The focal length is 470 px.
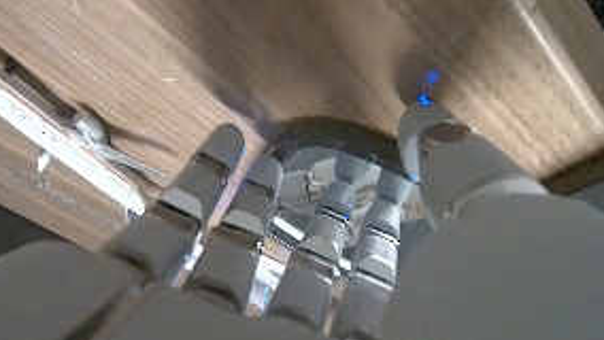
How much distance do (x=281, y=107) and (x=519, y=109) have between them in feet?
0.279

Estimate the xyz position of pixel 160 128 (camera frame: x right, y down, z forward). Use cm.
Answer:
(-7.1, -1.8, 24.5)

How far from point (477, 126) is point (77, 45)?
16.6 centimetres

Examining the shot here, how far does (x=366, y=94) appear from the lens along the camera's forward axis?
157 mm

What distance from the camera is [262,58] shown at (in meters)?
0.165

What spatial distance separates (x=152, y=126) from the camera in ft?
0.811

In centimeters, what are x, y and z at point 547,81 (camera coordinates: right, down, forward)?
(6.5, -2.1, 12.4)

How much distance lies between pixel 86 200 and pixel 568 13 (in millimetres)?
399

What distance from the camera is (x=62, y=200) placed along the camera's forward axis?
45.7cm

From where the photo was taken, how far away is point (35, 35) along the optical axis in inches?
8.51

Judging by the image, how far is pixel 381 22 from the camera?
13.1 centimetres

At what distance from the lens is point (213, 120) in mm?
215

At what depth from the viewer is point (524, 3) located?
0.361ft

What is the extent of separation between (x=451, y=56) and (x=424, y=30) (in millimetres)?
11

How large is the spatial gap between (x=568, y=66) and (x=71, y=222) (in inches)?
20.61

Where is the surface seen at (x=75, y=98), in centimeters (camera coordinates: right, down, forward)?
(-11.7, -3.3, 25.6)

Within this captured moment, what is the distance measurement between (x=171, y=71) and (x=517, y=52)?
0.131 metres

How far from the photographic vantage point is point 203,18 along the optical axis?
0.525ft
